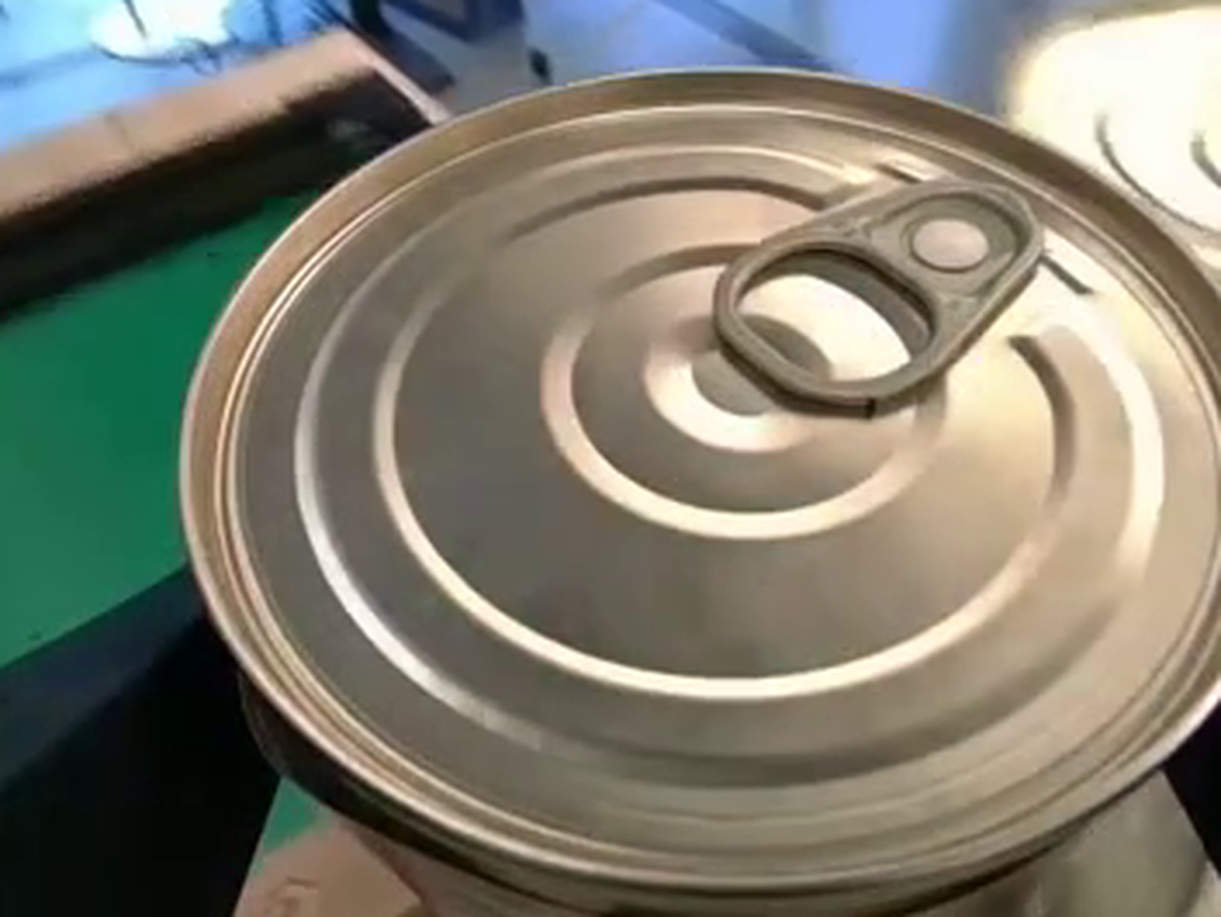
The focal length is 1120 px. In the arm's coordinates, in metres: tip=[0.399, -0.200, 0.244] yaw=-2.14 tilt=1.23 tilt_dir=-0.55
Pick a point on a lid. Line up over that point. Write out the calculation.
Lid: at (745, 603)
Spot straight below the gripper: (718, 570)
Offset right in the image ≈ 0.000 m
Offset up in the image ≈ -0.022 m
Image right, in the arm's axes = (cos(yaw), sin(yaw)) = (cos(-2.14), sin(-2.14)) = (-0.539, -0.842)
Image up, in the arm's axes = (-sin(yaw), cos(yaw)) = (0.842, -0.539)
Move = offset right * image right + offset up * image up = 0.000 * (-0.539, -0.842) + (-0.022) * (0.842, -0.539) = (-0.019, 0.012) m
Goal = tip + move = (0.399, -0.200) + (-0.019, 0.012) = (0.380, -0.188) m
Distance to move = sqrt((-0.019)^2 + 0.012^2) = 0.022 m
Lined up before moving (within 0.02 m)? 0.022 >= 0.02, so no
